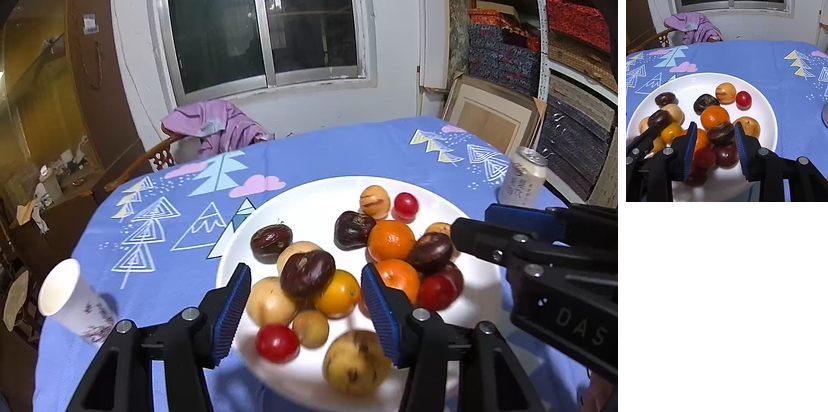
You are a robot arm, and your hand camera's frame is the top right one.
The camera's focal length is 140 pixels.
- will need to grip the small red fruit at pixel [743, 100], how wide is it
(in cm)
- The small red fruit at pixel [743, 100]: about 3.0 cm.
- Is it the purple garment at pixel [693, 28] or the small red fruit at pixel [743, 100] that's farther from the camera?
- The purple garment lies farther out.
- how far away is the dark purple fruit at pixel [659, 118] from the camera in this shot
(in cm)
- Maybe 19.0 cm.
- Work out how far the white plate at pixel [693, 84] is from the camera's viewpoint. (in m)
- I'd say 0.298 m.
